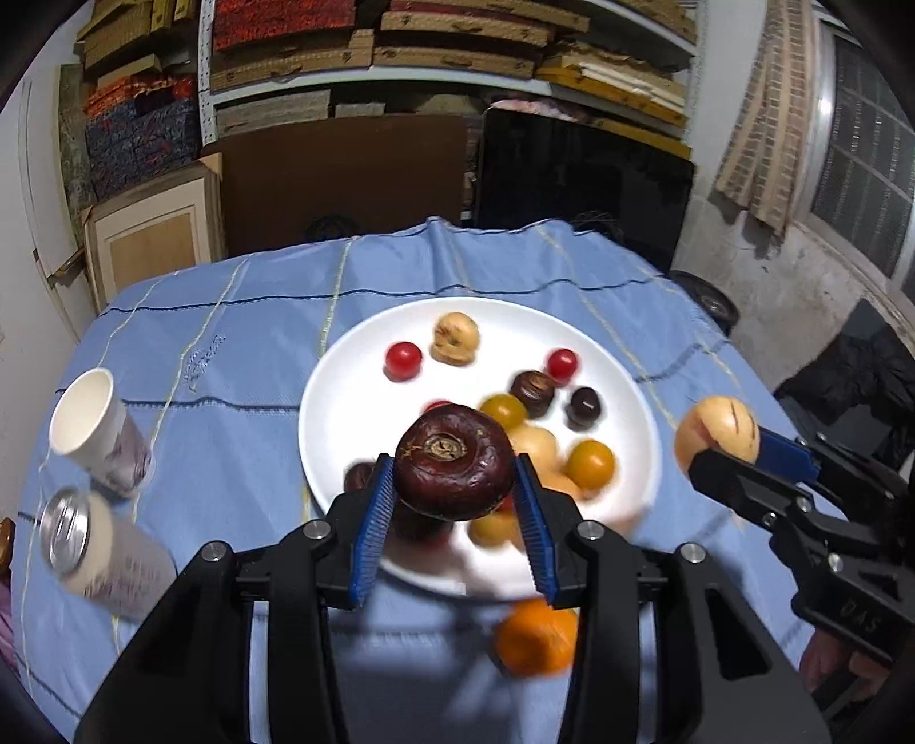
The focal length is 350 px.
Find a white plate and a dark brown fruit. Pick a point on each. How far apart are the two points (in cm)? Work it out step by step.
White plate: pixel (354, 414), depth ≈ 25.0 cm
Dark brown fruit: pixel (456, 458), depth ≈ 11.0 cm
Difference in the image plane ≈ 7.3 cm
Depth difference = 25.0 − 11.0 = 14.0 cm
Total distance = √(difference in the image plane² + depth difference²) = √(7.3² + 14.0²) = 15.8 cm
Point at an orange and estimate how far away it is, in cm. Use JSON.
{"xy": [535, 641], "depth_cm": 13.1}
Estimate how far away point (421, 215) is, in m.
1.120
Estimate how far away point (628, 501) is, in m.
0.201
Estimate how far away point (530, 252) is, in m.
0.472
